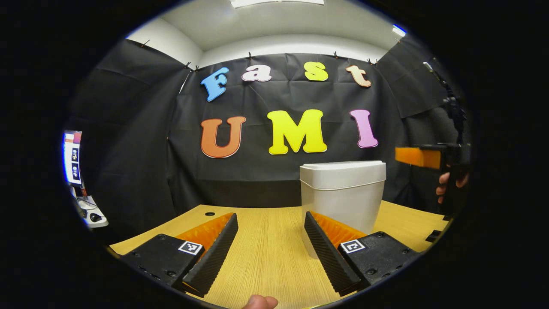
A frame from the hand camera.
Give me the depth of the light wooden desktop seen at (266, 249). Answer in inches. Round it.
~12in
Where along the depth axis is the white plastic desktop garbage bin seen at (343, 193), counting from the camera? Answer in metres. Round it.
~0.22m
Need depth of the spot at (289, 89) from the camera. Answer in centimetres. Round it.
~80cm
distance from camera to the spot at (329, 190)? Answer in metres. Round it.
~0.22m
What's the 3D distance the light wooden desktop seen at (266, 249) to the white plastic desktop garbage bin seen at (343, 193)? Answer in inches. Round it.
~11in
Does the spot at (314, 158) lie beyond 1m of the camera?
no
